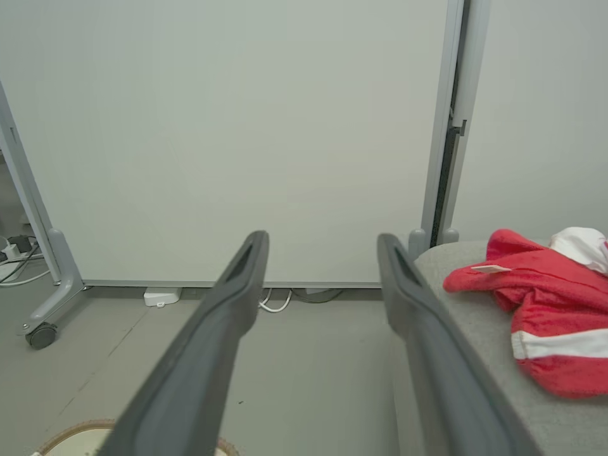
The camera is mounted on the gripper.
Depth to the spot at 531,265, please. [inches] about 11.5in
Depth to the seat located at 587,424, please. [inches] about 8.0in
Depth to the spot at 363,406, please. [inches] about 23.9in
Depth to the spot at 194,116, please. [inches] about 27.1in
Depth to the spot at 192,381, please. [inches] about 2.5in
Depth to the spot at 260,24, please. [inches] about 23.5in
